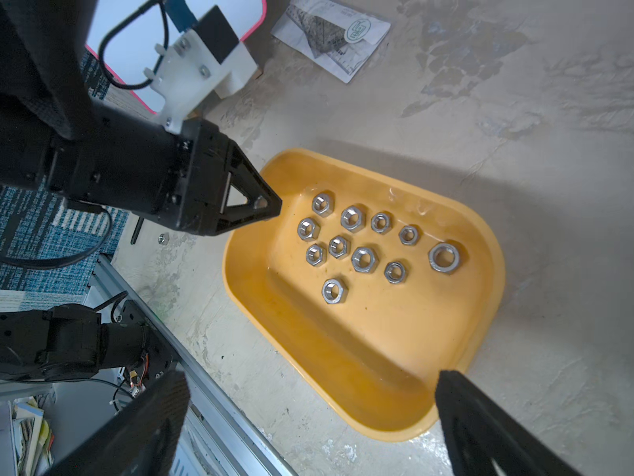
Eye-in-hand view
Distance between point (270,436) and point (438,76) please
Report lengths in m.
about 0.406 meters

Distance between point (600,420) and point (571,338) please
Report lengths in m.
about 0.046 meters

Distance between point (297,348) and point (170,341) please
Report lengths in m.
about 0.291 meters

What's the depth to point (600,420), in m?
about 0.175 meters

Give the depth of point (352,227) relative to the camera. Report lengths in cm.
about 28.3 centimeters

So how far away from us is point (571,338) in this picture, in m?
about 0.189 meters

